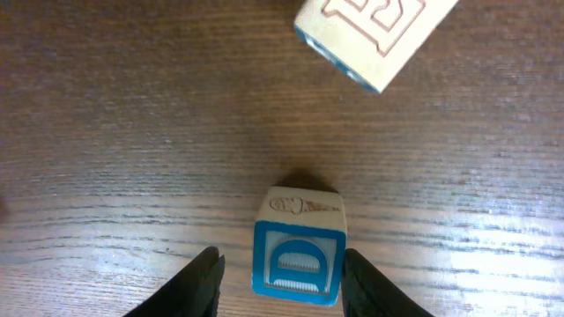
1. Is the pale block @ x=300, y=225 more than 6.6cm wide, edge to edge?
[A] Yes [B] No
B
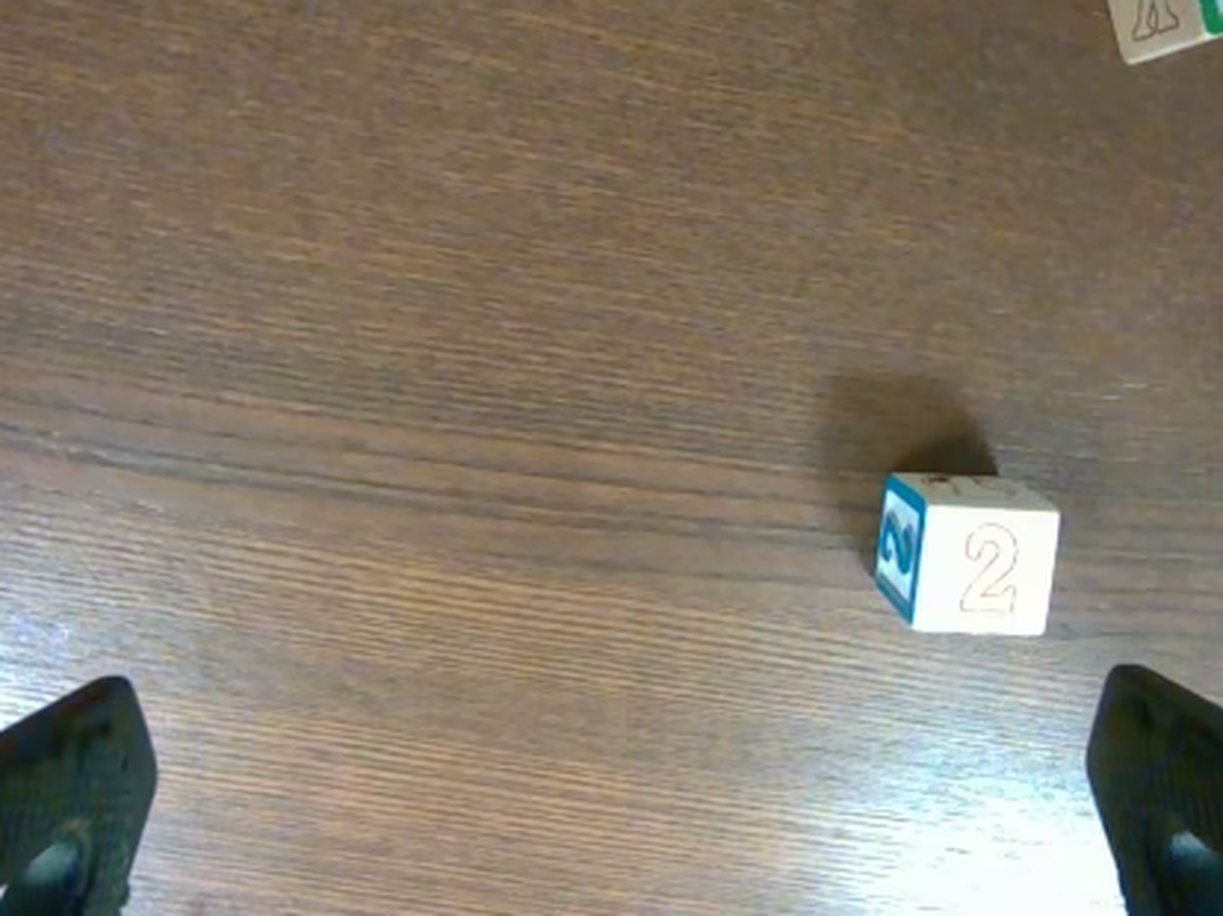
2. Is the number block @ x=970, y=527 more than 8.8cm wide, edge to edge?
[A] Yes [B] No
B
